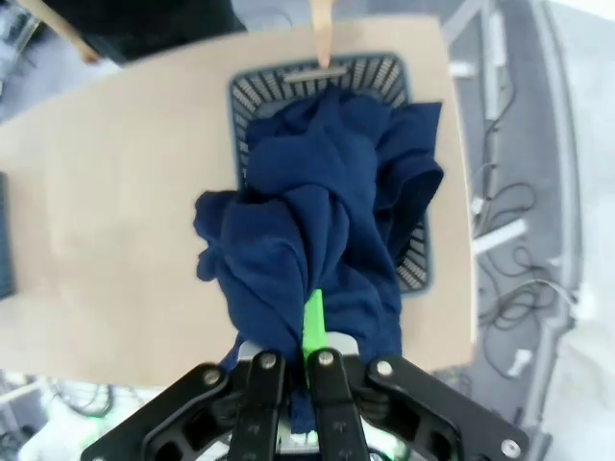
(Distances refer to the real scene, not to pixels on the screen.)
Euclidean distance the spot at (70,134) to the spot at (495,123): 1.5 m
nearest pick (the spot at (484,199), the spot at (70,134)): the spot at (70,134)
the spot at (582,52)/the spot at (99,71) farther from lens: the spot at (99,71)
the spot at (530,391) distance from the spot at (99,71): 2.7 m
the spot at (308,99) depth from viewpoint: 0.4 m
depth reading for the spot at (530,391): 1.5 m
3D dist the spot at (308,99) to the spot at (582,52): 1.5 m
